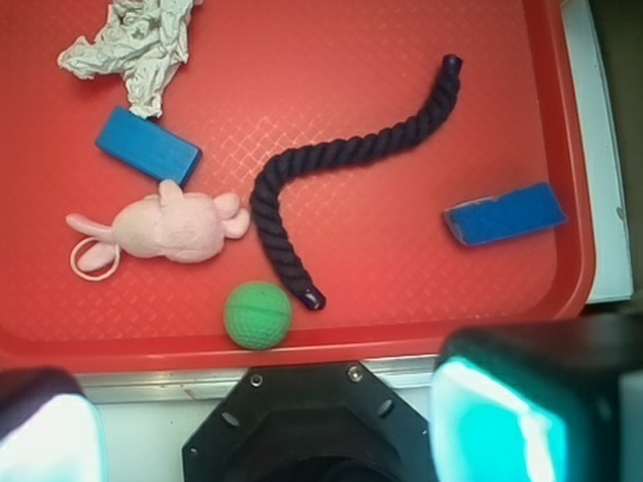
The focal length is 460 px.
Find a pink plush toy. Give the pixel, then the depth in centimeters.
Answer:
(169, 230), 24.5 centimeters

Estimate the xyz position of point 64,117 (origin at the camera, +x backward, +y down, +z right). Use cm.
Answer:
(-27.2, -7.9, -16.3)

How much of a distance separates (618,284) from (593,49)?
0.164 metres

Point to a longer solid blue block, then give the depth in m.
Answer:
(146, 144), 0.263 m

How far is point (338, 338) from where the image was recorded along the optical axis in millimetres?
269

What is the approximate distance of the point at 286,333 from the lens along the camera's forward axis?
0.831 ft

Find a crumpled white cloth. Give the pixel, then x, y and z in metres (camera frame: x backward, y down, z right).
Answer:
(135, 27), at (-0.260, -0.130, -0.111)

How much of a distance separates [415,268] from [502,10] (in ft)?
0.606

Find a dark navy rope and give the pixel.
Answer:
(342, 153)

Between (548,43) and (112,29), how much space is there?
279 mm

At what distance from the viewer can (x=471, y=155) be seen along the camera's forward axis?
0.974 feet

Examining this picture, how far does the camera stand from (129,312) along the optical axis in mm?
266

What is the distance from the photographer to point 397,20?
299mm

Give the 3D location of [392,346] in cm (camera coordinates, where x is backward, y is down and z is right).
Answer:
(-27.0, 6.1, 4.1)

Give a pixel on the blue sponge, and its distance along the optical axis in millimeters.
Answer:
(506, 215), 281 millimeters

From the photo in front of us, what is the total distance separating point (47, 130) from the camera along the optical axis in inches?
10.63

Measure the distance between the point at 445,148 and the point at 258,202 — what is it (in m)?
0.124

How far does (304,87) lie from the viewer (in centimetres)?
28.8

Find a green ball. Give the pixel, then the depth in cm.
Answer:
(258, 315), 24.6 cm

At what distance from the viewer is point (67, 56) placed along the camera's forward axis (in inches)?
9.98
